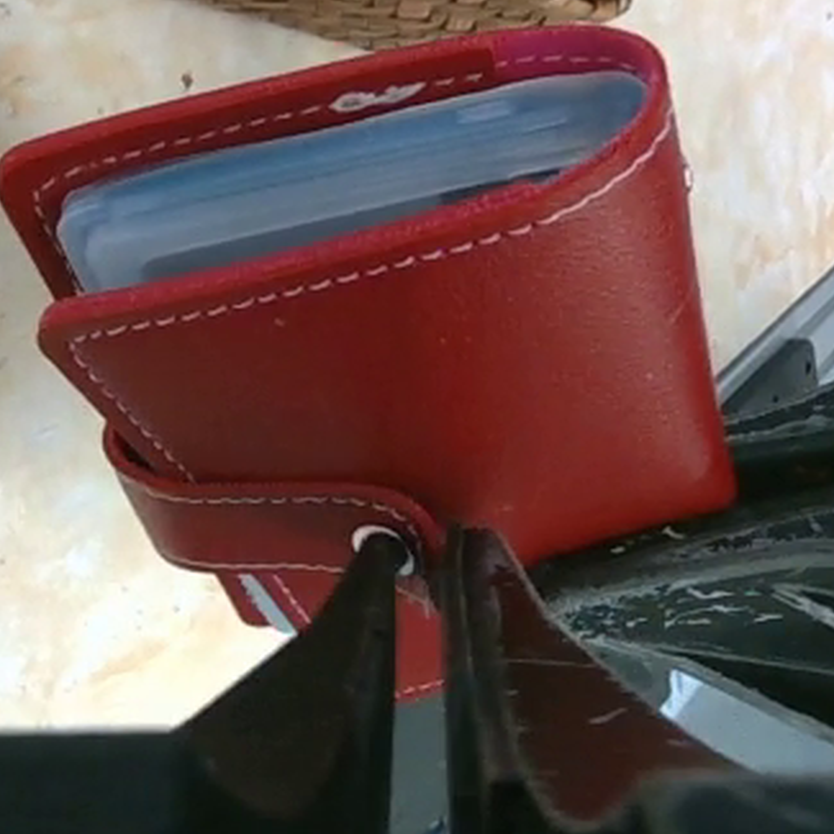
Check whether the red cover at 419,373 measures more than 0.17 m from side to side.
nope

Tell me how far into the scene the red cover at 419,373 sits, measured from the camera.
approximately 127 mm

